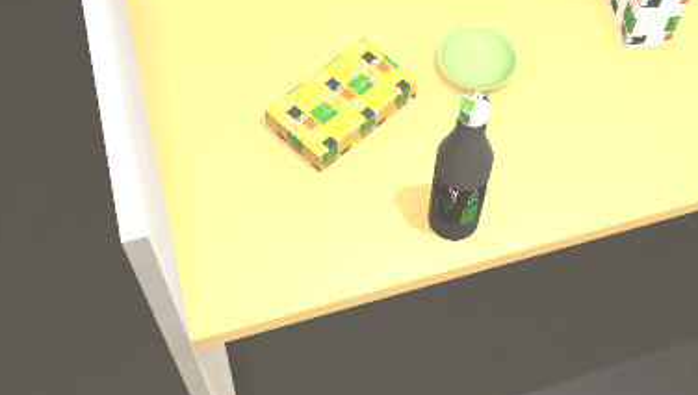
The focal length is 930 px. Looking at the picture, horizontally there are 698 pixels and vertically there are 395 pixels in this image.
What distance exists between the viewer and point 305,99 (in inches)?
44.08

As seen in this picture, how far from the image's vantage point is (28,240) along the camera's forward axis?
2133 mm

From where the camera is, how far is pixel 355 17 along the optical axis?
122.7cm

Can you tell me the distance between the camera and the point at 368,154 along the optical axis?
1.12 meters

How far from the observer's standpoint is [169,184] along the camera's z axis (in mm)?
1106

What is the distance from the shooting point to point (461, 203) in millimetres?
988

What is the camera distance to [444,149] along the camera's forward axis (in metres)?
0.94

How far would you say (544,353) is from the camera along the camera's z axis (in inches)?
78.11

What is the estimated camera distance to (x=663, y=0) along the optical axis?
112.4cm
